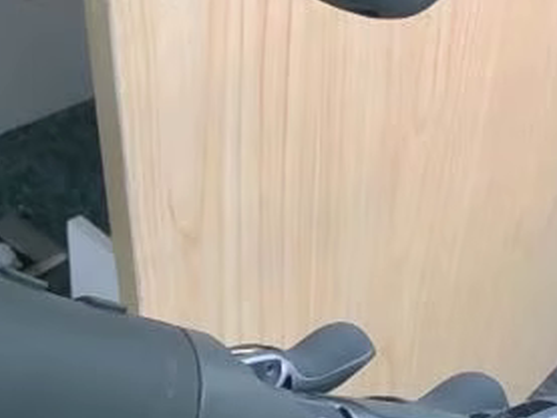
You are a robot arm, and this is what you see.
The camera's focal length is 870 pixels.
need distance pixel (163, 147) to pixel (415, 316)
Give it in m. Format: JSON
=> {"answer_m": 0.30}
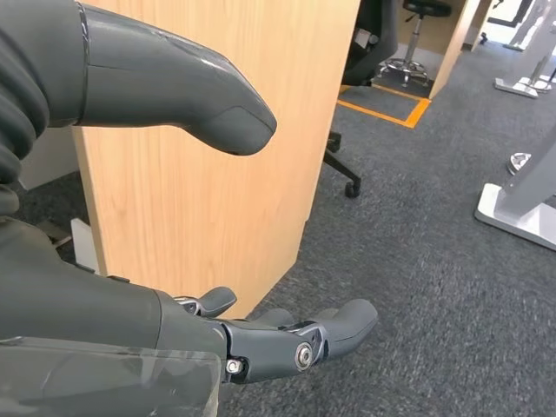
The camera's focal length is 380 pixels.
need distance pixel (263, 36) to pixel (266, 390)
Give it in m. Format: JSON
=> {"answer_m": 0.65}
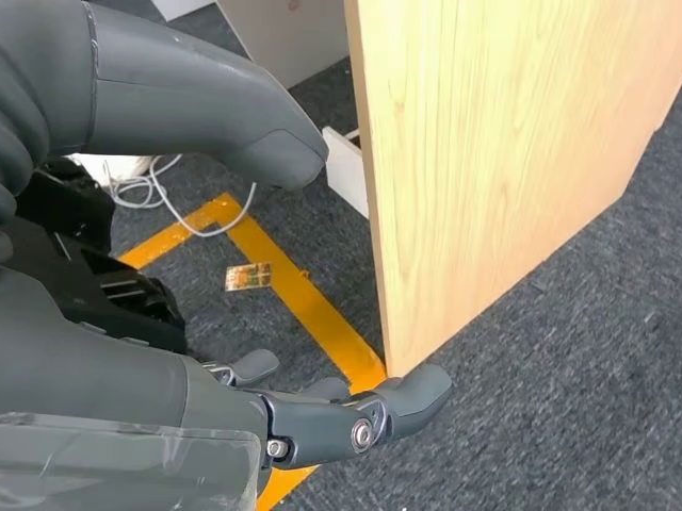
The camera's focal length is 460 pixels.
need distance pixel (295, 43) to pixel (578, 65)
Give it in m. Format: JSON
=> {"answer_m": 0.82}
